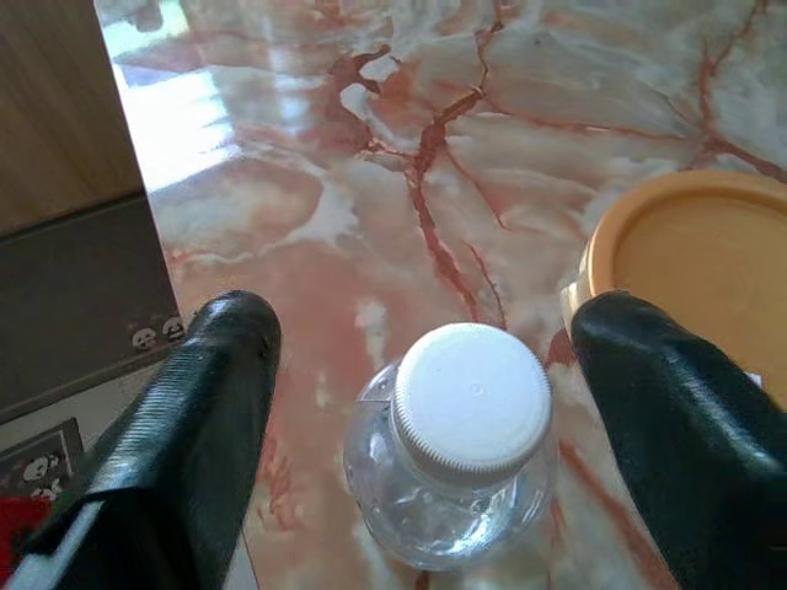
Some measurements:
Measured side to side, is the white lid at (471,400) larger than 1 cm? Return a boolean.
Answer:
True
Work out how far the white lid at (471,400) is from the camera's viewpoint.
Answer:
It's roughly 0.09 m from the lens.
